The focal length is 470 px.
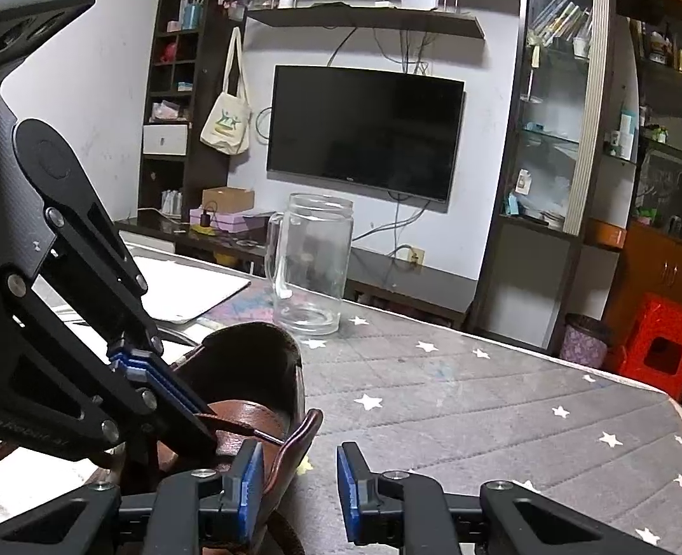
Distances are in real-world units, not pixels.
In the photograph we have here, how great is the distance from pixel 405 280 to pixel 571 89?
46.16 inches

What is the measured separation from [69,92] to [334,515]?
8.338 ft

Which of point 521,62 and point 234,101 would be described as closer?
point 521,62

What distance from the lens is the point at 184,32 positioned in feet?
7.836

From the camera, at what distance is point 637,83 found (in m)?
1.776

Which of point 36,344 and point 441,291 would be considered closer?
point 36,344

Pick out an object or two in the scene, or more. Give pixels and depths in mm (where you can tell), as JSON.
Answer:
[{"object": "clear glass jar", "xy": [310, 271]}, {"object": "red stool", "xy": [660, 347], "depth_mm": 1813}, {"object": "shoe", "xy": [253, 360], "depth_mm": 285}]

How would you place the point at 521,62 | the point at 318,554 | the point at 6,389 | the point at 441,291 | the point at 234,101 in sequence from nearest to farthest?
the point at 6,389 < the point at 318,554 < the point at 521,62 < the point at 441,291 < the point at 234,101

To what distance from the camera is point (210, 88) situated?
2.523 meters

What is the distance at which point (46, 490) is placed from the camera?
0.210 metres

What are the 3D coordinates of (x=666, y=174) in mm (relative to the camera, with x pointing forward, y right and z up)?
(2082, 1763, 612)

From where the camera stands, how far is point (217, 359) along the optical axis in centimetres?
27.6

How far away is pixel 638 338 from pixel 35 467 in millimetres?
2235

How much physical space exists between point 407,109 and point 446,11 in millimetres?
567

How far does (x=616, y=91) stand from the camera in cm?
178.5

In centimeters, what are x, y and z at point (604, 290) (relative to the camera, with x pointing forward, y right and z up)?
(207.6, 129.8, -2.9)

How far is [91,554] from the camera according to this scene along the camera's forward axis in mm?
55

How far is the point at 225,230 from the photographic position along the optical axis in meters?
2.533
